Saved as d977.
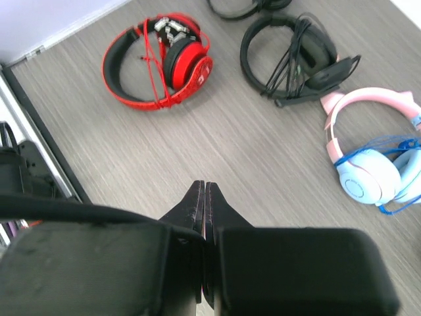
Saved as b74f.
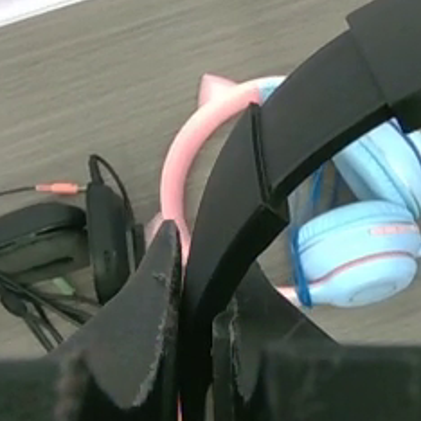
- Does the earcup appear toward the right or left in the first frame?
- Right.
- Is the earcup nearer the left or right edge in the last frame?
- Right.
